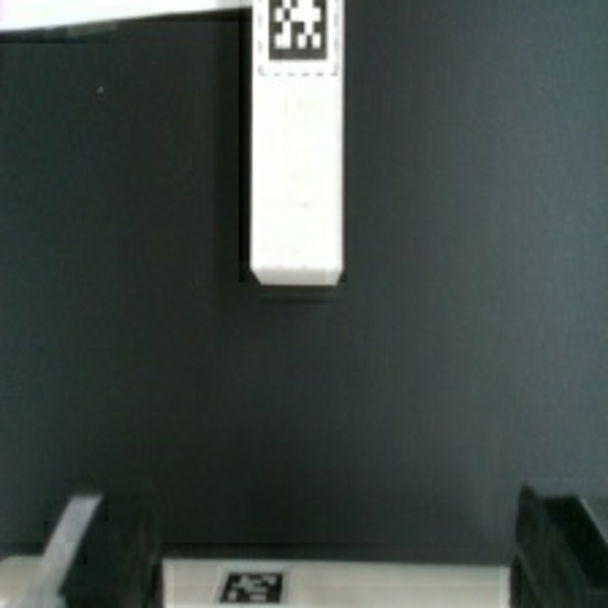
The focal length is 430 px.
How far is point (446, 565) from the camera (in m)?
0.167
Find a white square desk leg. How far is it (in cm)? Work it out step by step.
Position in the image: (299, 44)
Opposite edges: (253, 142), (340, 142)
Apparent size = 340 - 253 = 87 px
Actual size: about 2.9 cm
Depth = focal length * actual size / apparent size = 430 * 2.9 / 87 = 14.3 cm
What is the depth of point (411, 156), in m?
0.172
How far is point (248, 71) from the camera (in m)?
0.172
